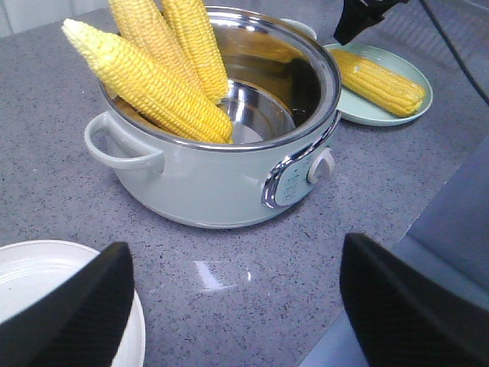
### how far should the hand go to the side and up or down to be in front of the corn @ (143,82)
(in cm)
7.4 centimeters to the left and 2.2 centimeters up

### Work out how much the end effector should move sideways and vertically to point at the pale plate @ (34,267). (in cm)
18.0 centimeters to the left and 14.2 centimeters down

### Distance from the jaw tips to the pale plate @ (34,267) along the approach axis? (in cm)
19.5 centimeters

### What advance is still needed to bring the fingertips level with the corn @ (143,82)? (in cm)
22.5 centimeters

